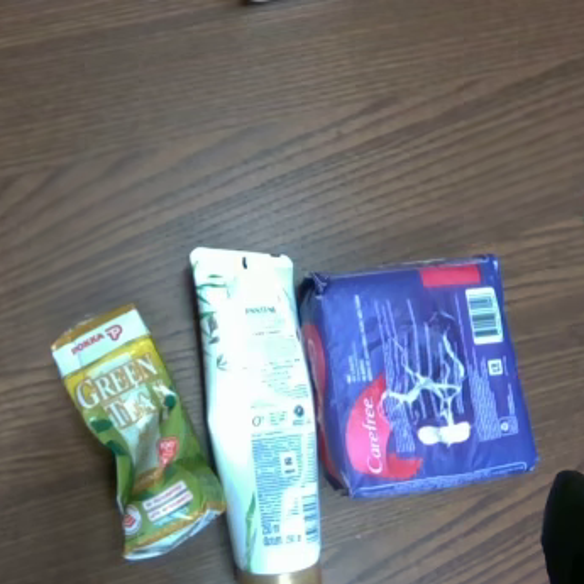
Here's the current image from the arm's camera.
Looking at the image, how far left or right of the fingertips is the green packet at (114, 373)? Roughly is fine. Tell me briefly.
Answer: About 7 cm left, I think.
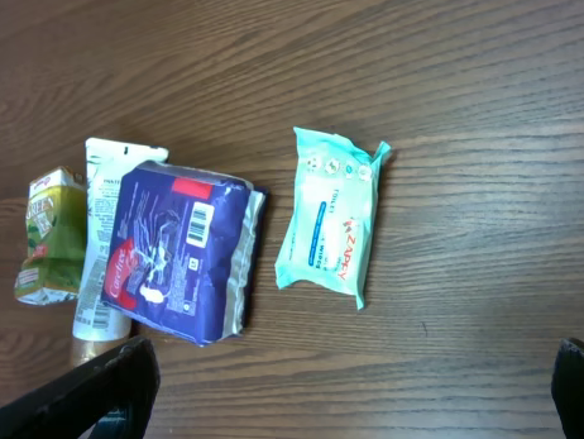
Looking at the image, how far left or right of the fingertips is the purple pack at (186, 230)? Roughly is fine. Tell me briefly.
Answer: About 13 cm left, I think.
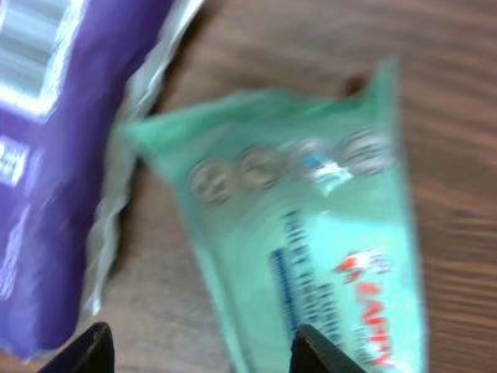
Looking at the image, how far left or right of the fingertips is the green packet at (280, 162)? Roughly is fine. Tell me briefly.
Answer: About 2 cm right, I think.
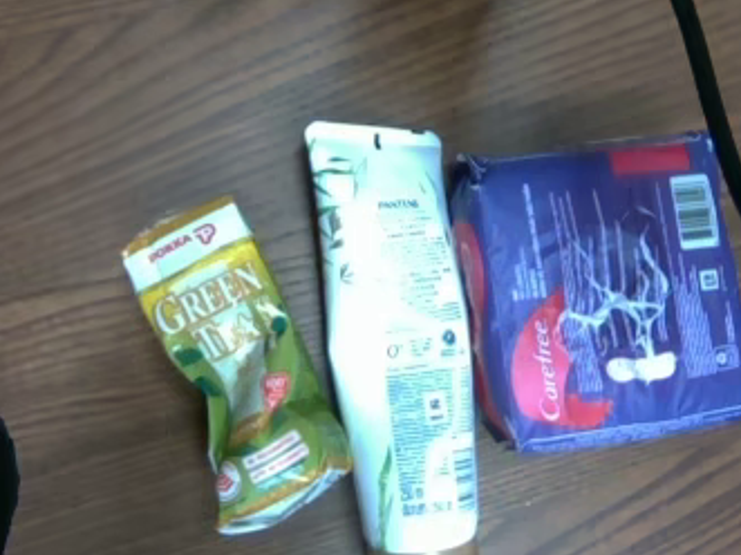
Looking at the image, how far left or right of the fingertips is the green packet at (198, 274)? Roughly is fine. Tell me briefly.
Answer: About 8 cm left, I think.
